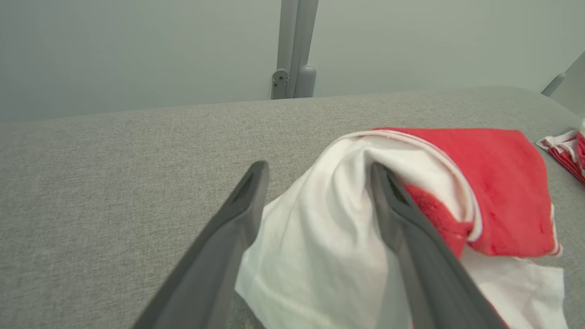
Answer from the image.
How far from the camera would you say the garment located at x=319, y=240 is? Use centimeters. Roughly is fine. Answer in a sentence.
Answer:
The depth at the garment located at x=319, y=240 is 10 cm.
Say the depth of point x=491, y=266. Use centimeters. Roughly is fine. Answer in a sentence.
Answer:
The camera sees point x=491, y=266 at a depth of 13 cm.
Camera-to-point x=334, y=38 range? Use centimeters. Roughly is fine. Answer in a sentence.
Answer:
The depth of point x=334, y=38 is 55 cm.
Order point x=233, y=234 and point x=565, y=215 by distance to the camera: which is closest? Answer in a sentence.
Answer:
Of point x=233, y=234 and point x=565, y=215, the camera is closer to point x=233, y=234.
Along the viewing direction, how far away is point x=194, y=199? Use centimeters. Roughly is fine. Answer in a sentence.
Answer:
The estimated depth of point x=194, y=199 from the camera is 19 cm.
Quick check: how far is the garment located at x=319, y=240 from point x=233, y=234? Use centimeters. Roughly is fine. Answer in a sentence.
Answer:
Going straight from the garment located at x=319, y=240 to point x=233, y=234 covers 4 cm.
